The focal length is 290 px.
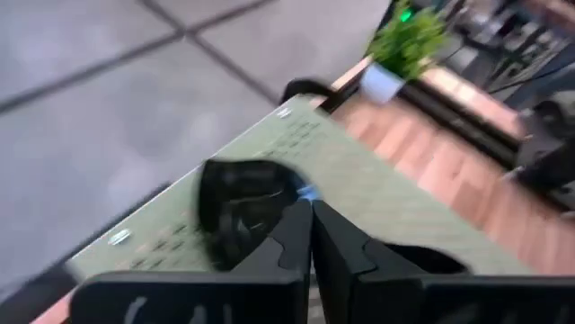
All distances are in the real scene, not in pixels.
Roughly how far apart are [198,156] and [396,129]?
1.054 m

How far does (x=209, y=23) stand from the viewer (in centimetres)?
194.4

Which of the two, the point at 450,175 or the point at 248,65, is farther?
the point at 248,65

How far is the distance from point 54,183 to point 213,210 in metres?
1.356

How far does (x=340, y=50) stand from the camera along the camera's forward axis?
2.042 metres

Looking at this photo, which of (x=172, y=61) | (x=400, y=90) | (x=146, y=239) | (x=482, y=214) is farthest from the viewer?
(x=172, y=61)

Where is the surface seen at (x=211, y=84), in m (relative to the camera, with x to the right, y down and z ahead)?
(-0.438, -0.450, 1.634)

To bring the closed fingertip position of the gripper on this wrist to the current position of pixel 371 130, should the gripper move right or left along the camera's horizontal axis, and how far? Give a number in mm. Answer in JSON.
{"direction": "right", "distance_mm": 129}

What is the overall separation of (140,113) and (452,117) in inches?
54.73

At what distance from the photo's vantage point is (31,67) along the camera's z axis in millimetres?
1472

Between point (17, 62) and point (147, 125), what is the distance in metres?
0.771

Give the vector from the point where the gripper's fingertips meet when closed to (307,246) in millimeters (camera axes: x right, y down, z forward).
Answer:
(-6, 1, -40)

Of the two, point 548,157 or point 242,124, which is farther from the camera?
point 242,124

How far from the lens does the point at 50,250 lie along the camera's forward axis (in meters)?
1.049

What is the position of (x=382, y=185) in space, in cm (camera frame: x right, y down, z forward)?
(8.0, 1.9, 25.2)

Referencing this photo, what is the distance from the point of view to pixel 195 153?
136.9 centimetres

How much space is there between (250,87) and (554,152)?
143.2 cm

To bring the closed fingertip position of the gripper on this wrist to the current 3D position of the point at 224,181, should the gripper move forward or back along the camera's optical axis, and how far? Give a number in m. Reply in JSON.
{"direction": "forward", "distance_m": 0.083}

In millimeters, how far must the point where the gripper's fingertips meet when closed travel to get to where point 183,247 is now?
118

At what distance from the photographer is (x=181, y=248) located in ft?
0.618

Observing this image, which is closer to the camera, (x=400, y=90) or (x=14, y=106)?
(x=400, y=90)

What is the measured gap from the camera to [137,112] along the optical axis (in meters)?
1.440

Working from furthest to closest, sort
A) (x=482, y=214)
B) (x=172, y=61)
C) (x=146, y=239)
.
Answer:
1. (x=172, y=61)
2. (x=482, y=214)
3. (x=146, y=239)

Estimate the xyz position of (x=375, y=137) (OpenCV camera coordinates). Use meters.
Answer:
(0.143, -0.045, 0.486)

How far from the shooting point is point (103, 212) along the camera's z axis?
45.41 inches

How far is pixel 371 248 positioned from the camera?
68 millimetres
